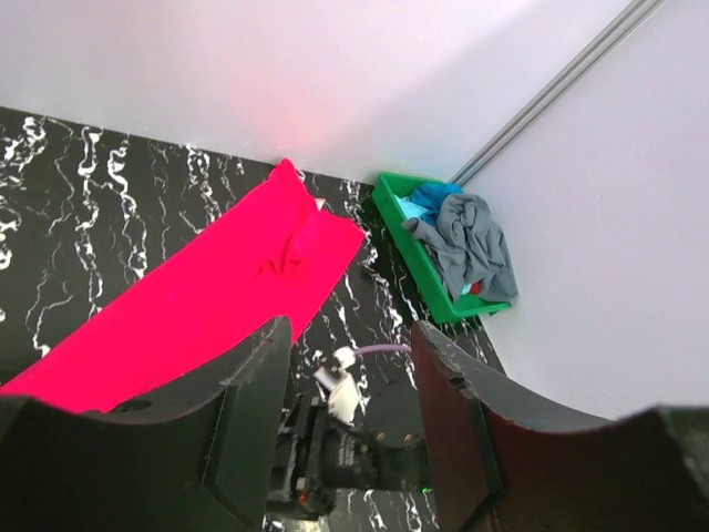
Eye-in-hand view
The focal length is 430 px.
How far does the camera sit from pixel (431, 384)? 10.9 centimeters or so.
Work out how far pixel (165, 328) is from the camera's viewpoint. Its depth is about 56.1 centimeters.
Could you work out the distance between pixel (479, 235) and pixel (431, 384)? Approximately 89.3 centimeters.
is pixel (454, 499) behind pixel (603, 26) depth-wise
True or false? false
what's the real distance pixel (454, 499) to pixel (456, 105) 92.1 centimeters
camera to pixel (581, 293) distance pls It's 88.4 centimeters away.
